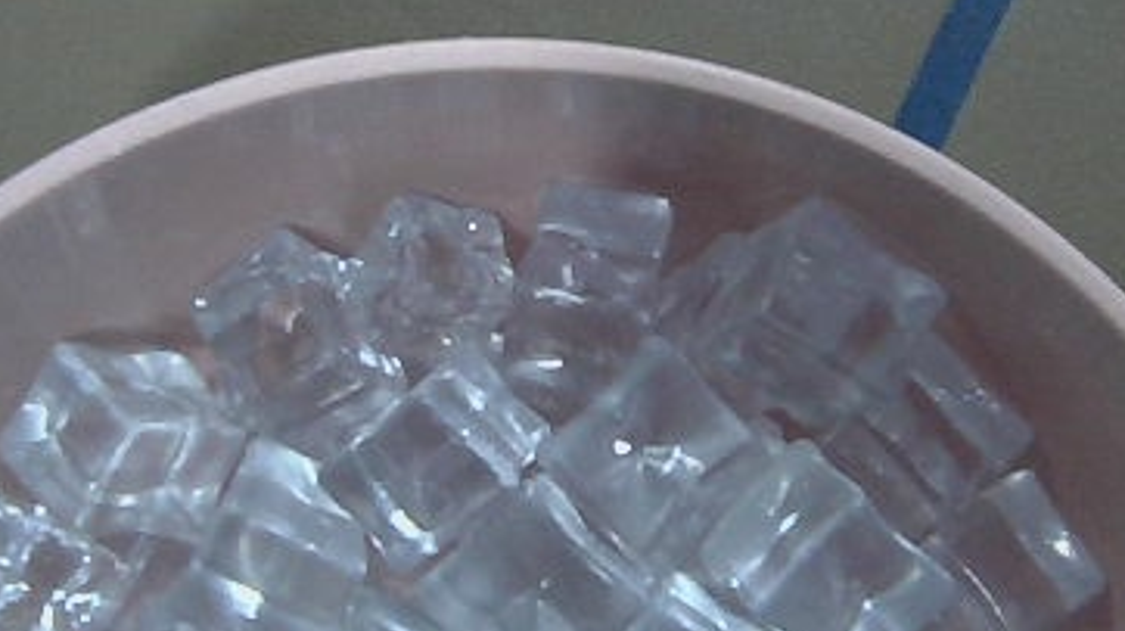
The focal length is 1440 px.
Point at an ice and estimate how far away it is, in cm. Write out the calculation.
Pixel: (122, 442)
Opposite edges: (31, 383), (216, 497)
Span in pixels = √((216 − 31)² + (497 − 383)²) = 217 px
Real span ≈ 3.1 cm
Depth = focal length × real span ÷ span in pixels = 1440 × 3.1 ÷ 217 = 20.6 cm
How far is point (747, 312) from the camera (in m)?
0.202
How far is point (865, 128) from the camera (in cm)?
16.1
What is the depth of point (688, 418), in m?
0.201
